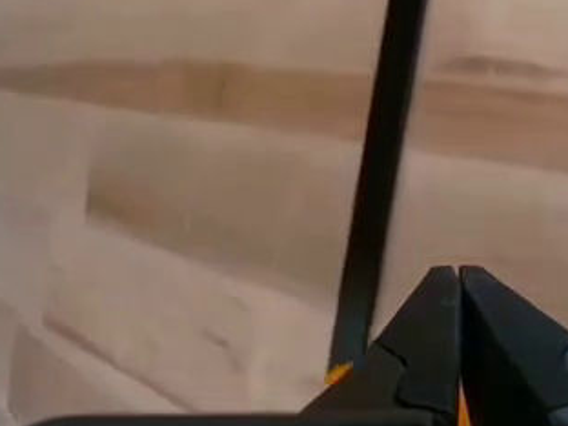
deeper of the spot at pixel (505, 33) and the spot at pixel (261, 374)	the spot at pixel (261, 374)
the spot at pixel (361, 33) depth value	151 millimeters
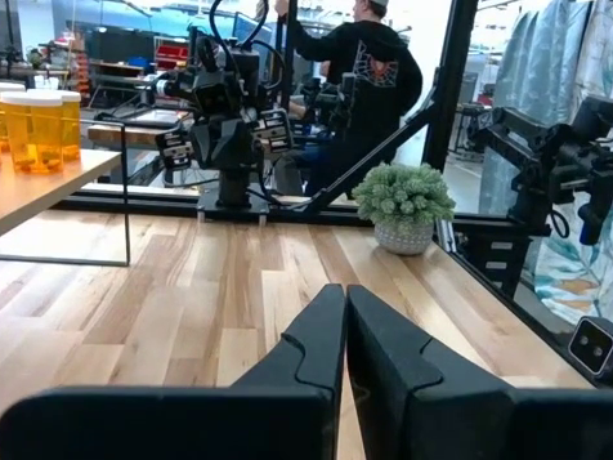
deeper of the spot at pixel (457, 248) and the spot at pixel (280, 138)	the spot at pixel (457, 248)
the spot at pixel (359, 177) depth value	764 millimeters
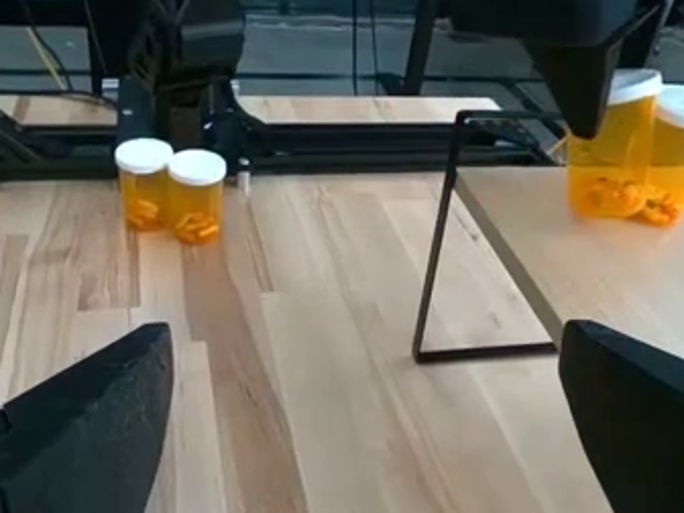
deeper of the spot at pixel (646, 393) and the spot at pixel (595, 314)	the spot at pixel (595, 314)
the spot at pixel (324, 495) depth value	368 millimeters
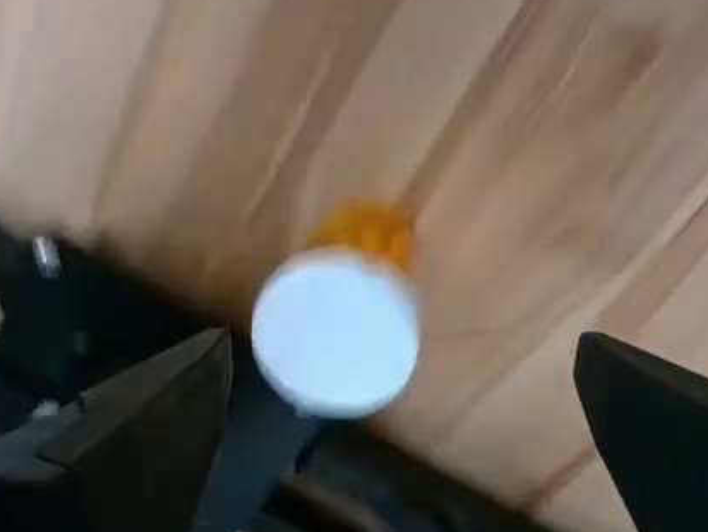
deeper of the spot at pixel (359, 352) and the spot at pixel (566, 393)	the spot at pixel (566, 393)
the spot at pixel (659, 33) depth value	179 millimeters
